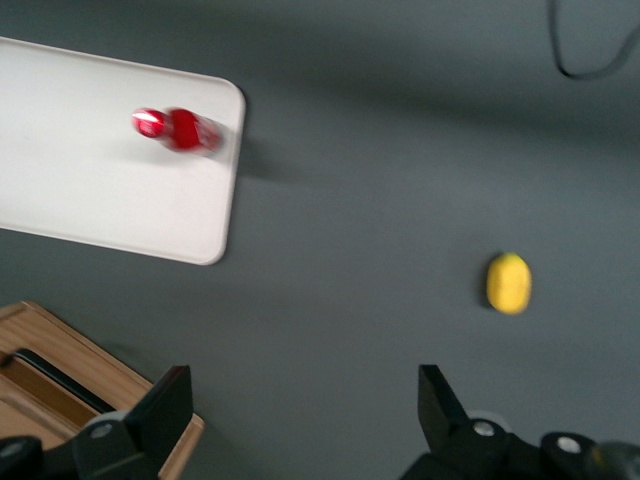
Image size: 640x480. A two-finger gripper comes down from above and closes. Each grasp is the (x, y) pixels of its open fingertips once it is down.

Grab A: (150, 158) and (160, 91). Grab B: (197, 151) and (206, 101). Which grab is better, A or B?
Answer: A

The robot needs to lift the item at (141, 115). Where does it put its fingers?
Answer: [[161, 90], [180, 165]]

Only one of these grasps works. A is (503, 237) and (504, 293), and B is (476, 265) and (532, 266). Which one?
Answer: B

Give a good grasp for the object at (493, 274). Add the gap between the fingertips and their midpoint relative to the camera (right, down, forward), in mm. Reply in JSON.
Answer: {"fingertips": [[476, 282], [531, 279]], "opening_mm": 82, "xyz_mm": [264, 60, 566]}

